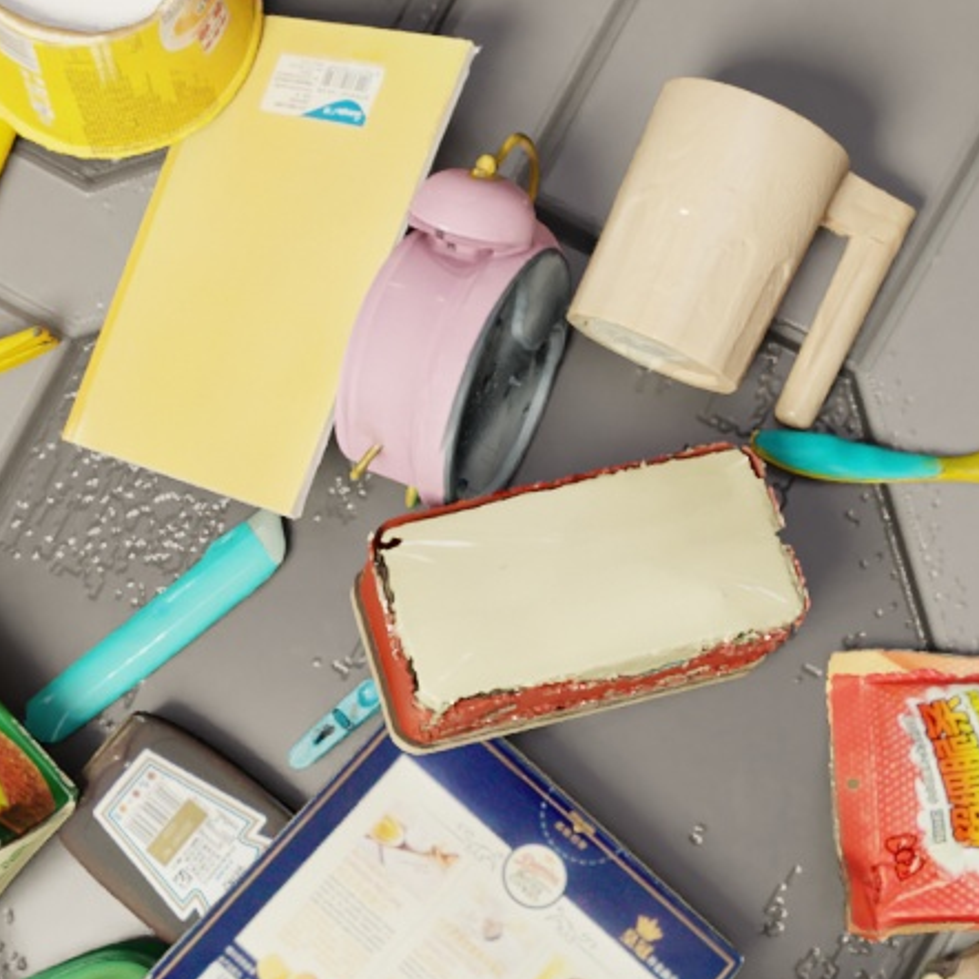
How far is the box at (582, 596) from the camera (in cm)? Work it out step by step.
Edges: (366, 651), (790, 544)
Actual size across the line of sight: about 17.7 cm
Apparent size = sqrt((790 - 366)^2 + (651 - 544)^2) = 437 px
Focal length: about 2030 px
Distance = focal length * actual size / apparent size = 2030 * 17.7 / 437 = 82.2 cm
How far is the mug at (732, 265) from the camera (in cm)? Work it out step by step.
Edges: (803, 116), (683, 385)
Actual size across the line of sight: about 12.3 cm
Apparent size = sqrt((803 - 683)^2 + (385 - 116)^2) = 295 px
Distance = focal length * actual size / apparent size = 2030 * 12.3 / 295 = 84.6 cm
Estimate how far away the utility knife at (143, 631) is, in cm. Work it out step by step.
Edges: (34, 738), (284, 523)
Actual size across the line of sight: about 14.7 cm
Apparent size = sqrt((284 - 34)^2 + (738 - 523)^2) = 330 px
Distance = focal length * actual size / apparent size = 2030 * 14.7 / 330 = 90.4 cm
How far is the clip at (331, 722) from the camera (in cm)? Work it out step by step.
Edges: (288, 768), (378, 687)
Actual size across the line of sight: about 5.3 cm
Apparent size = sqrt((378 - 288)^2 + (768 - 687)^2) = 121 px
Distance = focal length * actual size / apparent size = 2030 * 5.3 / 121 = 88.9 cm
